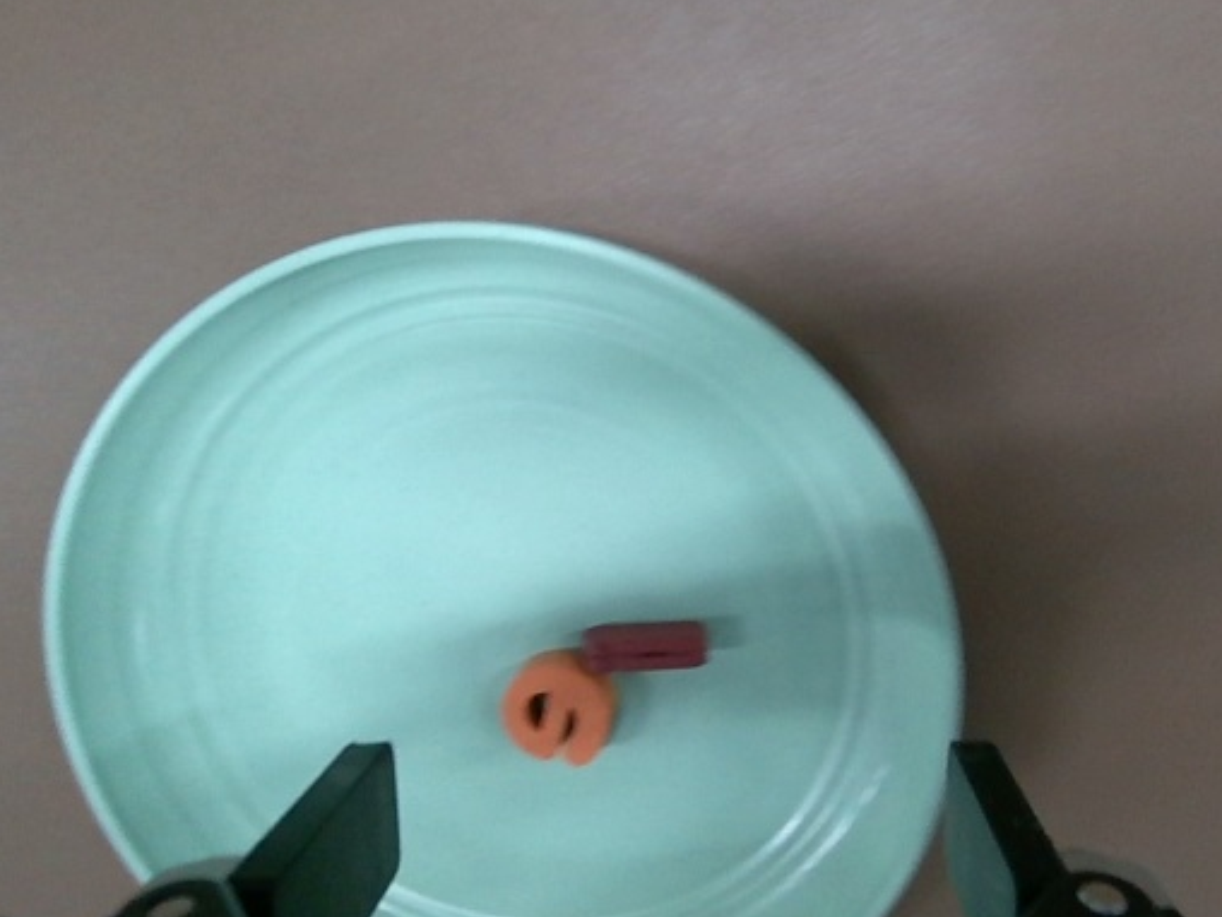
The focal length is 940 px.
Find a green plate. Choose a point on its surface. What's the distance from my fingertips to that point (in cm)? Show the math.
Where the fingertips would meet: pixel (675, 762), depth: about 16.4 cm
Green plate: pixel (429, 448), depth: about 20.5 cm
Ahead = object depth - fingertip depth = 20.5 - 16.4 = 4.1 cm
Right of the fingertips: about -5.7 cm
Down from the fingertips: about -5.4 cm
Total distance = sqrt(ahead^2 + right^2 + down^2) = sqrt(4.1^2 + (-5.7)^2 + (-5.4)^2) = 8.9 cm
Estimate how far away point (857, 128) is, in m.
0.191
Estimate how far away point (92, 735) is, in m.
0.205
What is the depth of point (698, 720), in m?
0.214
